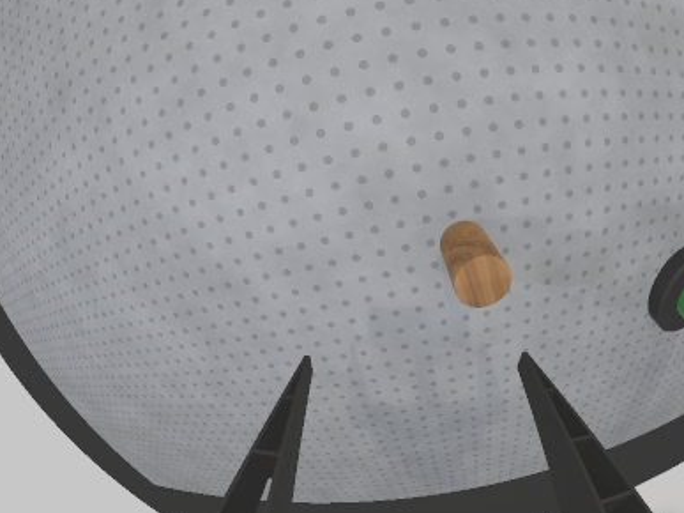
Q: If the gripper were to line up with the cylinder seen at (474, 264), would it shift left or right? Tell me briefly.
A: Right, judging by the image.
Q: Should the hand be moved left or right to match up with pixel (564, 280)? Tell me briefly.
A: Right, no doubt.
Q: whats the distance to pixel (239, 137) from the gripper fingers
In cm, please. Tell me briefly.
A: Something like 17 cm.
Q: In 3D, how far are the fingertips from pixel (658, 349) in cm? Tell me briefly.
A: Looks like 33 cm.
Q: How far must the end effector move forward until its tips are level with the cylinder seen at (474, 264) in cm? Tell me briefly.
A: 4 cm or so.
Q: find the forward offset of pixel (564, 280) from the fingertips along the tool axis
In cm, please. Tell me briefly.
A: About 9 cm.
